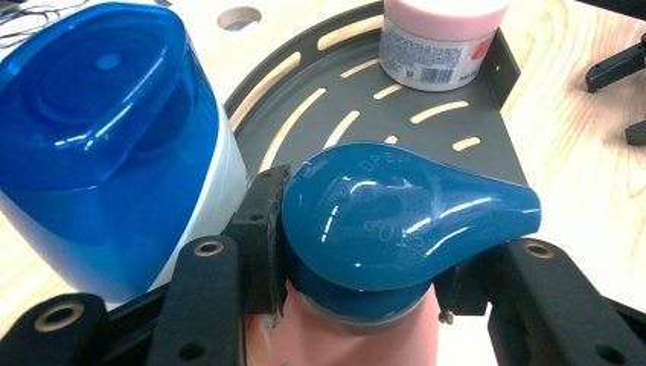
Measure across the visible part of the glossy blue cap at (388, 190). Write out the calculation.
True size ≈ 3.7 cm
Edges: (362, 143), (435, 275)
Size in the image = √((435 − 362)² + (275 − 143)²) = 151 px
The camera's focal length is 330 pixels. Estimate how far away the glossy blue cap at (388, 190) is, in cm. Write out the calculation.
Depth = focal length × true size / size in the image = 330 × 3.7 / 151 = 8.1 cm
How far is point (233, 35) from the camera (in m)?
0.34
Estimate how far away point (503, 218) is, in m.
0.08
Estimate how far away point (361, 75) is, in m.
0.30
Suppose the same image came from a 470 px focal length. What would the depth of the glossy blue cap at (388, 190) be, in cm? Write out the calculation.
Depth = focal length × true size / size in the image = 470 × 3.7 / 151 = 11.5 cm
